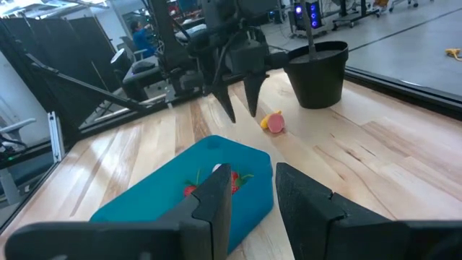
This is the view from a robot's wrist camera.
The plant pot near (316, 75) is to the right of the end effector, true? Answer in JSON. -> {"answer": true}
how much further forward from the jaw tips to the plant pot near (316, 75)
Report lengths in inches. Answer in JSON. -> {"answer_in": 13}
